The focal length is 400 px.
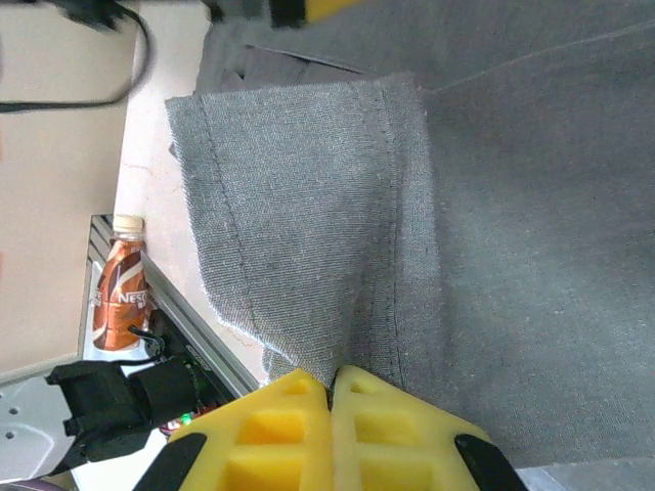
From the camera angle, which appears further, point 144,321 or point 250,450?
point 144,321

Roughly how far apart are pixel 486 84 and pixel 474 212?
0.067 meters

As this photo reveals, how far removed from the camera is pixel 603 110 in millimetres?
180

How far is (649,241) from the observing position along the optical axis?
6.80 inches

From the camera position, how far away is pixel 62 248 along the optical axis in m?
0.601

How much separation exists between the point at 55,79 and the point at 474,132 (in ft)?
1.655

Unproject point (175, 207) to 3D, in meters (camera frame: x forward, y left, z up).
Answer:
(0.444, 0.166, 0.043)

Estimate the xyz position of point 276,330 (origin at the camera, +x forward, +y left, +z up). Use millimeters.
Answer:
(89, 11, -19)

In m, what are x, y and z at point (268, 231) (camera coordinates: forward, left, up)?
(0.093, 0.013, 0.003)

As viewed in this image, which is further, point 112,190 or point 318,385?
point 112,190

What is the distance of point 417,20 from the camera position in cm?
23.8

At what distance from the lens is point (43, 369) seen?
68.1 cm

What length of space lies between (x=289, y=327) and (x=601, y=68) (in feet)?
0.614

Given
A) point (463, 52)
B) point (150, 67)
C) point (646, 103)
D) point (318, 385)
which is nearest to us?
point (318, 385)

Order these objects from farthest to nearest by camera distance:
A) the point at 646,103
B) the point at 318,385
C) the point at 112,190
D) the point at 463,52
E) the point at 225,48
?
the point at 112,190
the point at 225,48
the point at 463,52
the point at 646,103
the point at 318,385

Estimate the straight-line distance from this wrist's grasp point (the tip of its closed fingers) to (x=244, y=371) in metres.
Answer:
0.324

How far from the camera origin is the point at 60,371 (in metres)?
0.351

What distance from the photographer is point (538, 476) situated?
0.701 ft

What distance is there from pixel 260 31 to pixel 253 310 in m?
0.308

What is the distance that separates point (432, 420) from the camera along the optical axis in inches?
2.66

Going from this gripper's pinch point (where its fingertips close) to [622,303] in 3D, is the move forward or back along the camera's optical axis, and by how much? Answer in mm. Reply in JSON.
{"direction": "forward", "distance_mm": 83}

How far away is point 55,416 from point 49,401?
0.014 metres

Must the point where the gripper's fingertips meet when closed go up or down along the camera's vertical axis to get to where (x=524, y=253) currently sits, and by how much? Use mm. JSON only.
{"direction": "up", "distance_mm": 30}

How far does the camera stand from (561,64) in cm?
18.8

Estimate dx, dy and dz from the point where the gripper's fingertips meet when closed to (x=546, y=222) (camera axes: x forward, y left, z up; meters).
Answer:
(0.101, -0.106, 0.045)

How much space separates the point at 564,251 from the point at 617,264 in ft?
0.071
